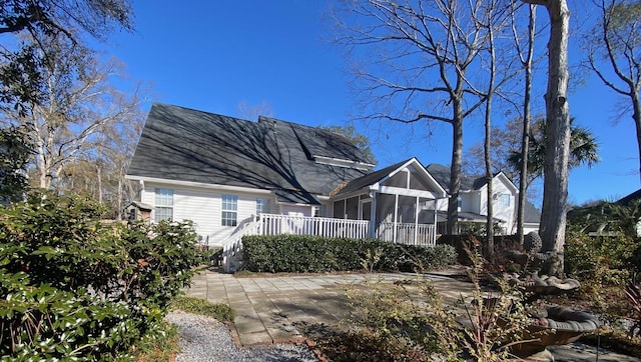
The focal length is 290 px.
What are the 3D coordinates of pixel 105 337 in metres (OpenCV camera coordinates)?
(-1.58, 1.16, 2.11)

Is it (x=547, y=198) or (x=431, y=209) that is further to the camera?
(x=431, y=209)

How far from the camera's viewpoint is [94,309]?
1955mm

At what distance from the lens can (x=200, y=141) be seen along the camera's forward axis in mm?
14359

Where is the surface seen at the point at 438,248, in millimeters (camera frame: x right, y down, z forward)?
(4600, 2642, 11203)

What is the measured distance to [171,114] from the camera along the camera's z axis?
15.3m

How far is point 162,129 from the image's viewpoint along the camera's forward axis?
13.9 meters

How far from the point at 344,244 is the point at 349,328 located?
20.1 feet

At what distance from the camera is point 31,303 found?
1.67 m

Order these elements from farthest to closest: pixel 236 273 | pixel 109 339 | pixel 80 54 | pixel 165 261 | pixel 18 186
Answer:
1. pixel 236 273
2. pixel 80 54
3. pixel 18 186
4. pixel 165 261
5. pixel 109 339

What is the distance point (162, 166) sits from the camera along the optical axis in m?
11.5

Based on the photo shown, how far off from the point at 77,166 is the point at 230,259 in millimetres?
20207

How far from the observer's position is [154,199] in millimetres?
11148

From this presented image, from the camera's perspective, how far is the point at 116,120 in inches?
834

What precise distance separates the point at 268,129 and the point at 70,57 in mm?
11636

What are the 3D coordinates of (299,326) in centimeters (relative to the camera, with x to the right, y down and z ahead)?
(-30, 212, 418)

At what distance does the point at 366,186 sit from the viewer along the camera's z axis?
1180cm

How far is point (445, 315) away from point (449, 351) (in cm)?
41

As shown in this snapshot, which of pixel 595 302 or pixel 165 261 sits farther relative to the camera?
pixel 595 302

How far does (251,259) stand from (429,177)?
329 inches

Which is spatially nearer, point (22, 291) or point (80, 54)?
point (22, 291)

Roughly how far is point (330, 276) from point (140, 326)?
22.7 feet

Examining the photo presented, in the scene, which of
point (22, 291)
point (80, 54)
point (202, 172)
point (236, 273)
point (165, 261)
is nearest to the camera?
point (22, 291)
